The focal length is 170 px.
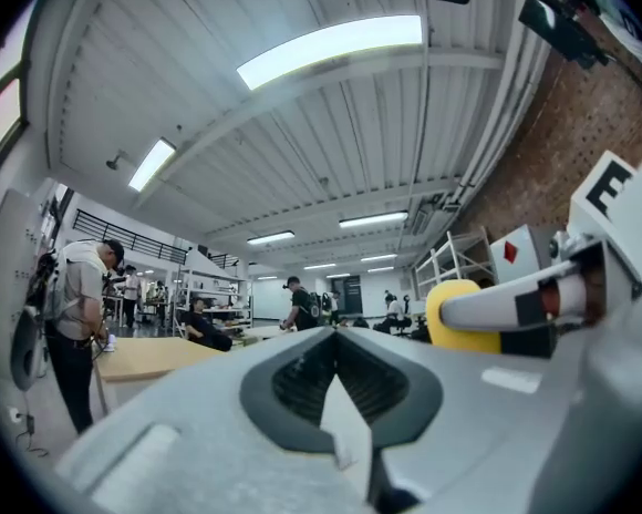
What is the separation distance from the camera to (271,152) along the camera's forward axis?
1595mm

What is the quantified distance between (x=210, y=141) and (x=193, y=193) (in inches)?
51.96

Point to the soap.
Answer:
(444,295)

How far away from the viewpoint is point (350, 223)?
2.599 m

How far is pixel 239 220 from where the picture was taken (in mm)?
3075

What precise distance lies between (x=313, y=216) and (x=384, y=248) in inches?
98.13

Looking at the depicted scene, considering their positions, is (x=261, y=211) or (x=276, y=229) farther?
(x=276, y=229)

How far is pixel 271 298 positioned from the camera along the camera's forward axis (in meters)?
4.690

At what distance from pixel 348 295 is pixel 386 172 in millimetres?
3562

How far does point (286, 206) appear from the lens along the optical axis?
2.700 m

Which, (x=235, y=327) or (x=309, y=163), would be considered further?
(x=235, y=327)

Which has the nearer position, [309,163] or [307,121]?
[307,121]

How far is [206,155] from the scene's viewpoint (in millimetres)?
1492

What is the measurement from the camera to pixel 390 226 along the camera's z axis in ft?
11.704

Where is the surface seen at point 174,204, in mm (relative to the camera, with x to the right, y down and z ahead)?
(-2539, -868, 2272)

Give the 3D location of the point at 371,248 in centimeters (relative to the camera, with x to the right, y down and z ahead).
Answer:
(133.8, -21.5, 431.7)

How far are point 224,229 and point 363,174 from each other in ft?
9.909

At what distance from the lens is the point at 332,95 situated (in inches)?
40.32
